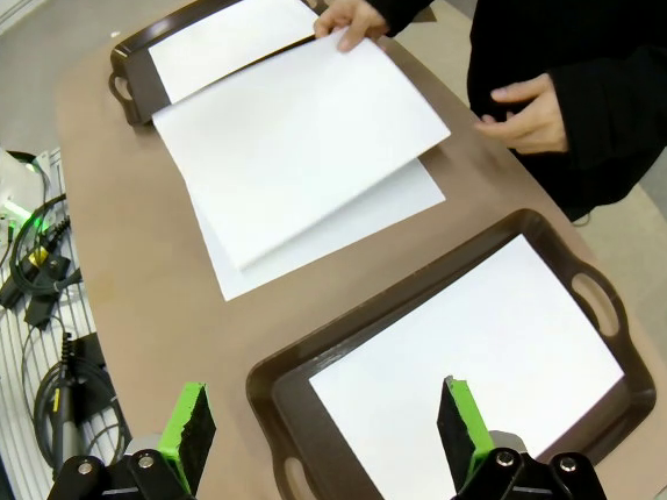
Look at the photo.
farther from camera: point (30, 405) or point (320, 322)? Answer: Probably point (30, 405).
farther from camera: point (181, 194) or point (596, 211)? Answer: Probably point (596, 211).
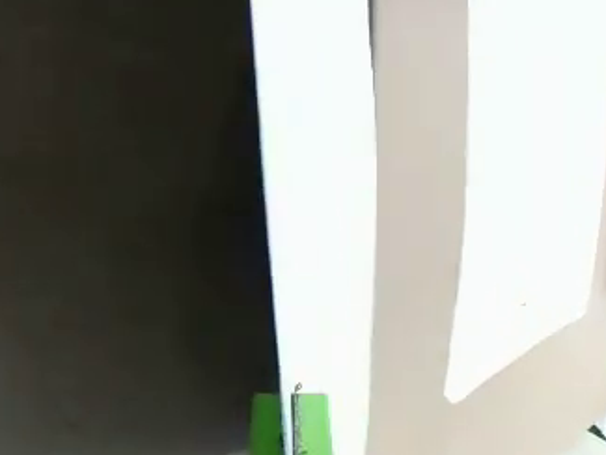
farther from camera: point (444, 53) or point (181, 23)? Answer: Probably point (444, 53).
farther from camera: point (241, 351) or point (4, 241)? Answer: Probably point (241, 351).
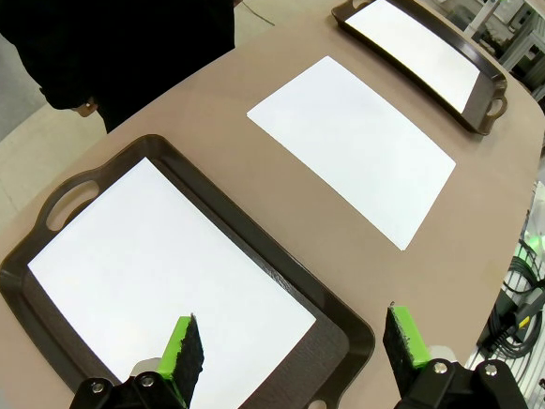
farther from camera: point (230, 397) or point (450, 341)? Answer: Probably point (450, 341).
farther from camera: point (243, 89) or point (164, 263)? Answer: Probably point (243, 89).
